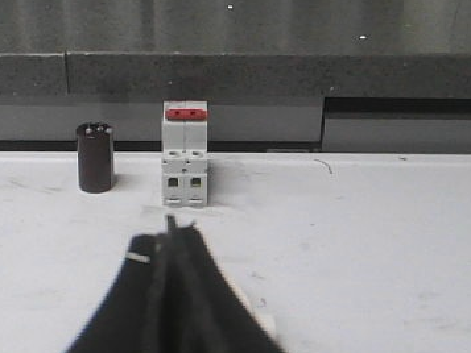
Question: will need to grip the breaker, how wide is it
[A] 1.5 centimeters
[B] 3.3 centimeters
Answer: B

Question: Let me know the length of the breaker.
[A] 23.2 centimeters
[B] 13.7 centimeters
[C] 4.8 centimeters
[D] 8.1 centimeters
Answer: D

